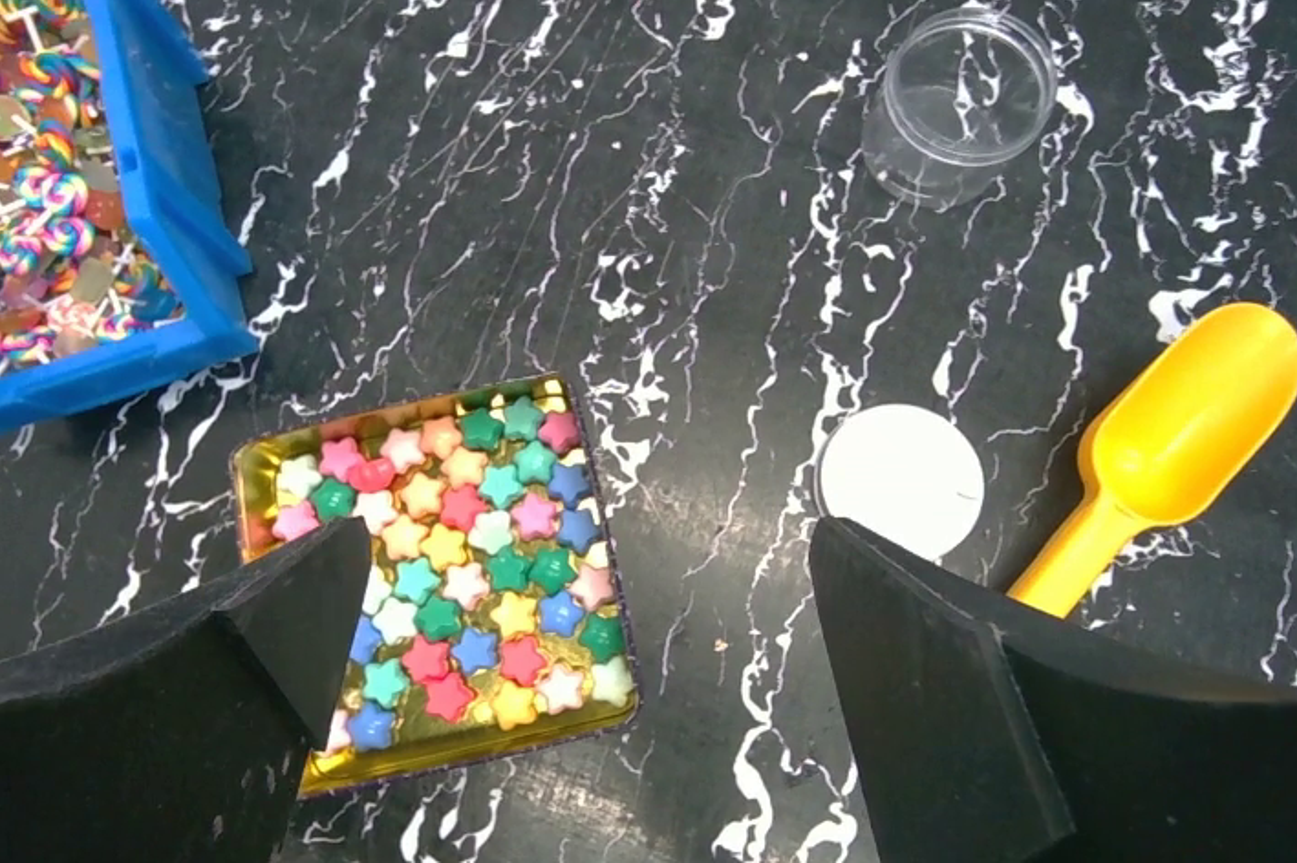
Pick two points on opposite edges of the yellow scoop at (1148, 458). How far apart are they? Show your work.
Actual span ≈ 6.2 cm
Endpoints: (1103, 413), (1201, 511)
Span in pixels = √((1201 − 1103)² + (511 − 413)²) = 139 px
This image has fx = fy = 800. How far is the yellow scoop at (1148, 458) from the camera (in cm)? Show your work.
Depth = focal length × actual span / span in pixels = 800 × 6.2 / 139 = 35.7 cm
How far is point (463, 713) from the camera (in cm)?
38.7
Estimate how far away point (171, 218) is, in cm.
38.2
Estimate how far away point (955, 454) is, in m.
0.406
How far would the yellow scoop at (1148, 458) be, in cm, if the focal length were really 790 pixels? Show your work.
Depth = focal length × actual span / span in pixels = 790 × 6.2 / 139 = 35.2 cm
